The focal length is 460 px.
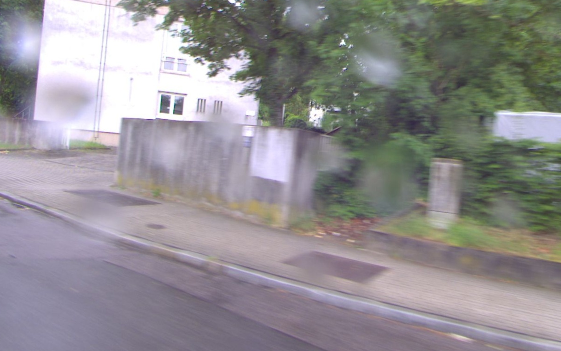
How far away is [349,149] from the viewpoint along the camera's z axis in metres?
9.52

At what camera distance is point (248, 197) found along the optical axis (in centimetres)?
921

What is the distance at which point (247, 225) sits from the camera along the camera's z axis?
883 centimetres

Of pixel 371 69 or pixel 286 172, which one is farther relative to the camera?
pixel 371 69

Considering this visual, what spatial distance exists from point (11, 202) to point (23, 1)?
79.0 feet

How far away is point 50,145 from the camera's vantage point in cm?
2124

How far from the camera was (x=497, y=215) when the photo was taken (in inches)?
283

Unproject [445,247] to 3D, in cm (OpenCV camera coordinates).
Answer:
(240, 101, 642)

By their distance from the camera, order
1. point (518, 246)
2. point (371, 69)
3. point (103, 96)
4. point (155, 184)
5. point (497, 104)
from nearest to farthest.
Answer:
point (518, 246) → point (497, 104) → point (371, 69) → point (155, 184) → point (103, 96)

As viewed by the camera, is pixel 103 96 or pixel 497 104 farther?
pixel 103 96

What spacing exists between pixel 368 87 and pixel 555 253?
444 centimetres

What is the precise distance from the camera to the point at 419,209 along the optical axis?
26.6ft

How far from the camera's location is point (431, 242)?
21.6ft

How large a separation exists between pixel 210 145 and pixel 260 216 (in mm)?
2103

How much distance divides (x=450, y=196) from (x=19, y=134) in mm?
20141

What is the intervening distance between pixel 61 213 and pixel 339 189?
5.11m

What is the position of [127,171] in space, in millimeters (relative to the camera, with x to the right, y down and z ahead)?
(-3793, -122, 12230)

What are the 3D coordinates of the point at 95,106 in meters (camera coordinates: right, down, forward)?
(-10.82, -3.96, 28.96)

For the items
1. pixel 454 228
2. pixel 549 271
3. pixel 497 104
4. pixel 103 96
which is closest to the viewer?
pixel 549 271

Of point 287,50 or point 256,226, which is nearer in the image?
point 256,226

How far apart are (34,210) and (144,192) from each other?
9.15 ft

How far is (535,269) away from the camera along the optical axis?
5836 millimetres

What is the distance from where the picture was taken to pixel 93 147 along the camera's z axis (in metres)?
24.3
